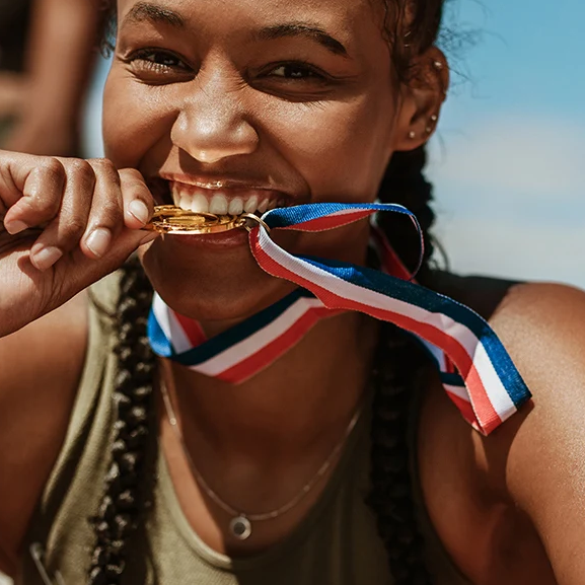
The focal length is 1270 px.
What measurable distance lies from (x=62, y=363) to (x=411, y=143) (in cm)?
68

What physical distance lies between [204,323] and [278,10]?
52 cm

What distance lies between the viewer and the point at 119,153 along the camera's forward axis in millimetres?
1869

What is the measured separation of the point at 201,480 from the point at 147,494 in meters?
0.09

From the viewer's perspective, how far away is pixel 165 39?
1.81 metres

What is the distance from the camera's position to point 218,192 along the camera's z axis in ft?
5.88

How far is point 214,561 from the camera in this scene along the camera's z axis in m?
1.99

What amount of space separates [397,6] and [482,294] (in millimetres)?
466

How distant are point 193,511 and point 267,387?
0.78 feet

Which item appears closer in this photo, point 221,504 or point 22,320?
point 22,320

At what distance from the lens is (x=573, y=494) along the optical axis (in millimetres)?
1601

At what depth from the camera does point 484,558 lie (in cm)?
195

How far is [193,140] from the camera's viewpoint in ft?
5.75

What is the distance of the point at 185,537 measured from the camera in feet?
6.65

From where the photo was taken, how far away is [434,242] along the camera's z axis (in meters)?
2.20

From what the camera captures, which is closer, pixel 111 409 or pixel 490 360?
pixel 490 360

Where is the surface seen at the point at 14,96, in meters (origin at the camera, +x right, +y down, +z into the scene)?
(-0.79, -0.55, 3.61)

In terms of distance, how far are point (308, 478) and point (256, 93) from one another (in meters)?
0.64

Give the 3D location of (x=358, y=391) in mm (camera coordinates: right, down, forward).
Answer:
(109, 165, 2100)

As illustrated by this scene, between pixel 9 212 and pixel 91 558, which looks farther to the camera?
pixel 91 558

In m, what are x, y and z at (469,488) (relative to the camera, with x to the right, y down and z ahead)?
(0.26, 0.29, 1.88)
